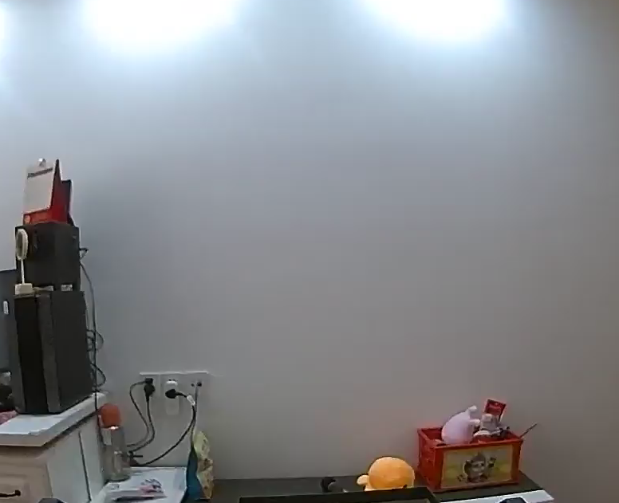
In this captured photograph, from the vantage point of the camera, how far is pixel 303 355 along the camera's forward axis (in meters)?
1.631

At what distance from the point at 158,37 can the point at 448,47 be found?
43.77 inches

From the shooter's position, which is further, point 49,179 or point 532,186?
point 532,186

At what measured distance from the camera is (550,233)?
1739 mm

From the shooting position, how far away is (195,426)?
1.495 m

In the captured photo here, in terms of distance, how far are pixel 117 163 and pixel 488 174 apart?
134.3 cm

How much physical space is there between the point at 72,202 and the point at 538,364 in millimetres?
1821

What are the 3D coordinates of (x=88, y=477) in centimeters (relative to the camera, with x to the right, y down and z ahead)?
(-68.7, 67.5, 128.7)

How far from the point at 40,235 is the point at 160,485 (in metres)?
0.883

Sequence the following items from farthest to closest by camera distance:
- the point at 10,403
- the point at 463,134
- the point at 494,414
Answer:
1. the point at 463,134
2. the point at 494,414
3. the point at 10,403

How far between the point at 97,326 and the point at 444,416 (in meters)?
1.276

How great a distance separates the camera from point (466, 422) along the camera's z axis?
147.8 centimetres

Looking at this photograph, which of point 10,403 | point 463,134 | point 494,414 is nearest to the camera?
point 10,403

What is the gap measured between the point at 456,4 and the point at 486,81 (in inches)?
14.82

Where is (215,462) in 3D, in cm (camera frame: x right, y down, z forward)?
(-32.5, 72.6, 157.0)

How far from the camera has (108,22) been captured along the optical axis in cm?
173.8

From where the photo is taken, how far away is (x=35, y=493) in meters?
1.025

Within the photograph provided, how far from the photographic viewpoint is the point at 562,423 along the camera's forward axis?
1.661m

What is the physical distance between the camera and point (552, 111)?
1.798 metres

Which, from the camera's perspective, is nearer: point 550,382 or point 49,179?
point 49,179

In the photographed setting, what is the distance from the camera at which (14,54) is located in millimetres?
1710

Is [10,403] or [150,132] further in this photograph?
[150,132]

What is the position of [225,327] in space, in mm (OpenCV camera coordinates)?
(-283, 252, 1627)
